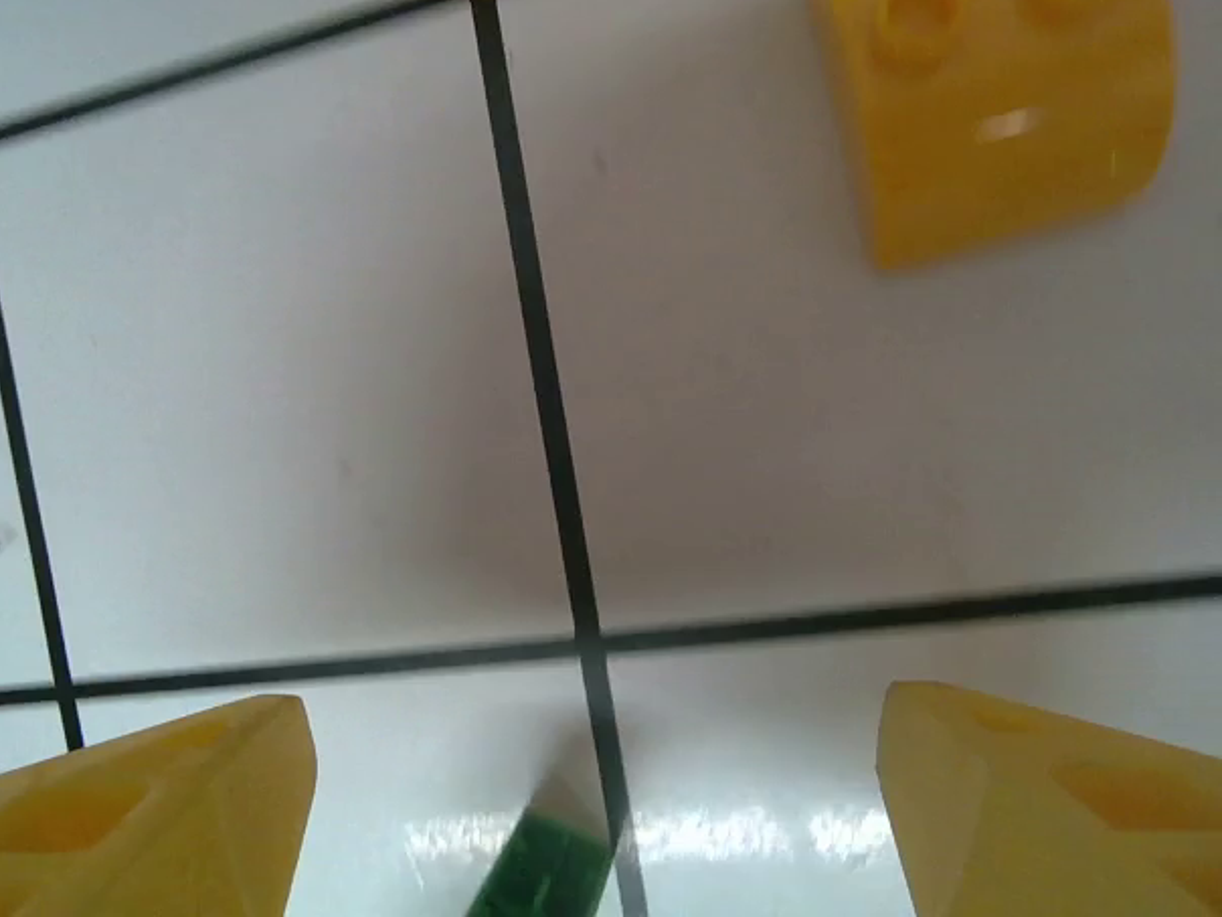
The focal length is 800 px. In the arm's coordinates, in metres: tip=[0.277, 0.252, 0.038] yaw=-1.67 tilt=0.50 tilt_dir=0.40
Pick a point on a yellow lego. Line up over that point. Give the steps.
Yellow lego: pixel (1000, 88)
Where the gripper would land: (636, 663)
Offset right in the picture ≈ 0.046 m
Offset up in the picture ≈ 0.073 m
Picture right, in the arm's axes = (cos(yaw), sin(yaw)) = (cos(-1.67), sin(-1.67)) = (-0.099, -0.995)
Picture up, in the arm's axes = (-sin(yaw), cos(yaw)) = (0.995, -0.099)
Move = offset right × picture right + offset up × picture up = 0.046 × (-0.099, -0.995) + 0.073 × (0.995, -0.099) = (0.068, -0.053) m
New position = tip + move = (0.277, 0.252) + (0.068, -0.053) = (0.345, 0.199) m
Distance to move = √(0.068² + (-0.053)²) = 0.086 m
Lined up to begin with (within 0.02 m)? 0.086 ≥ 0.02, so no
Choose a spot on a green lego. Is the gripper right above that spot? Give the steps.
Green lego: pixel (545, 877)
Where the gripper would land: (636, 663)
Offset right in the picture ≈ -0.012 m
Offset up in the picture ≈ -0.029 m
Picture right, in the arm's axes = (cos(yaw), sin(yaw)) = (cos(-1.67), sin(-1.67)) = (-0.099, -0.995)
Picture up, in the arm's axes = (-sin(yaw), cos(yaw)) = (0.995, -0.099)
Move = offset right × picture right + offset up × picture up = -0.012 × (-0.099, -0.995) + (-0.029) × (0.995, -0.099) = (-0.028, 0.015) m
New position = tip + move = (0.277, 0.252) + (-0.028, 0.015) = (0.249, 0.267) m
Distance to move = √((-0.028)² + 0.015²) = 0.032 m
Lined up (within 0.02 m)? 0.032 ≥ 0.02, so no
